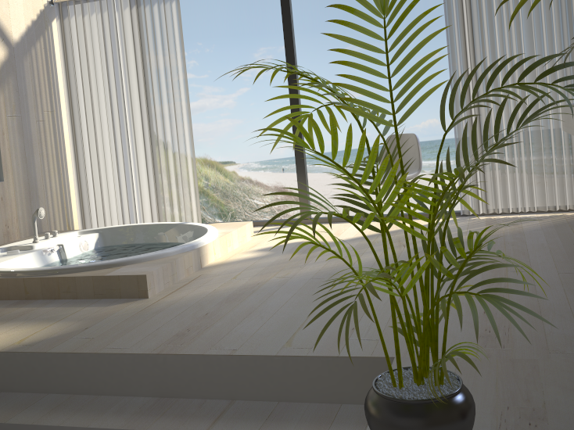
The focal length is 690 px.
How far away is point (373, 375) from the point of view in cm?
249

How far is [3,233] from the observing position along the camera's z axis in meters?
5.23

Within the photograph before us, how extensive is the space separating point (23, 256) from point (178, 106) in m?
1.80

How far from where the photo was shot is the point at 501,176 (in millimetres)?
5042

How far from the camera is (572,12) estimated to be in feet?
15.4

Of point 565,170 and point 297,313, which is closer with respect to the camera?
point 297,313

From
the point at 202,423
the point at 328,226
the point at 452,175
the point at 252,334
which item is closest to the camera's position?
the point at 452,175

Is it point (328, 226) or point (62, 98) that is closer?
point (328, 226)

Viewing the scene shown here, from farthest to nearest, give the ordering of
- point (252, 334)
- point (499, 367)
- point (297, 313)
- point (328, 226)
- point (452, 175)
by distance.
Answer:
point (328, 226) → point (297, 313) → point (252, 334) → point (499, 367) → point (452, 175)

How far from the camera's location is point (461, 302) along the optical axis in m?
3.03

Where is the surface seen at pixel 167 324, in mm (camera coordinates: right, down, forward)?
(-529, 484, 3120)

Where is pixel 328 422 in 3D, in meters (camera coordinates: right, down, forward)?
(0.14, 0.69, 2.40)

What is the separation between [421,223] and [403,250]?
3.19 feet

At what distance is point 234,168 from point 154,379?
12906 mm

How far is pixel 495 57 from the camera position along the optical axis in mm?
4883

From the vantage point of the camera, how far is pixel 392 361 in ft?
8.07

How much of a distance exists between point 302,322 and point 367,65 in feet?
42.8

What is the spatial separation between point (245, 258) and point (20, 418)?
198 centimetres

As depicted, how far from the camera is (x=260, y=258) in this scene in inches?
173

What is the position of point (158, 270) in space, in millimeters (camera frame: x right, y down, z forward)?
(-690, 297, 3743)

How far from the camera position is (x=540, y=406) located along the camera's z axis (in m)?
1.98

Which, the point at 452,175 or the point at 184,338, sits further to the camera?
the point at 184,338

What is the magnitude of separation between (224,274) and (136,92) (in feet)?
7.87
